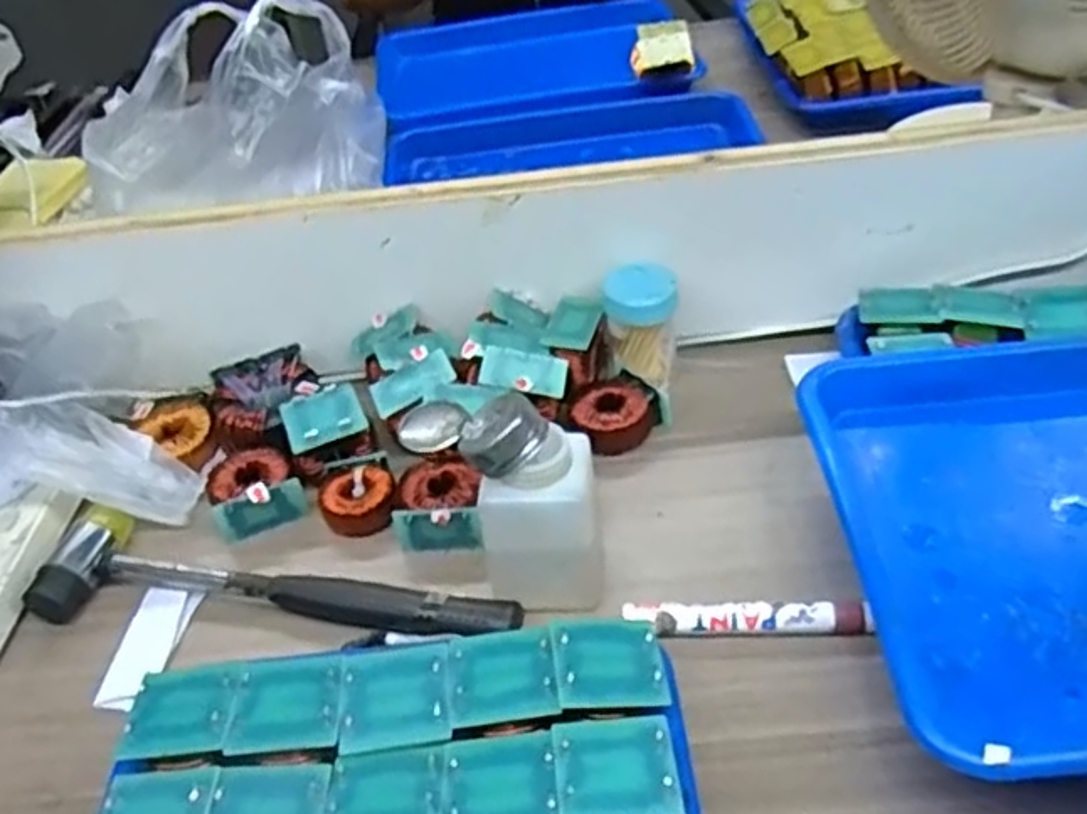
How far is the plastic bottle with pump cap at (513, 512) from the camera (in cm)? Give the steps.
Endpoints: (446, 401), (576, 609)
Physical size ~ 12.3 cm
Size in pixels = sqrt((576 - 446)**2 + (609 - 401)**2) = 245 px
Focal length ~ 970 px
Depth = focal length * physical size / size in pixels = 970 * 12.3 / 245 = 48.7 cm
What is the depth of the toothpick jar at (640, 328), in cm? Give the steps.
Endpoints: (655, 263), (655, 390)
Physical size ~ 7.9 cm
Size in pixels = 390 - 263 = 127 px
Depth = focal length * physical size / size in pixels = 970 * 7.9 / 127 = 60.3 cm
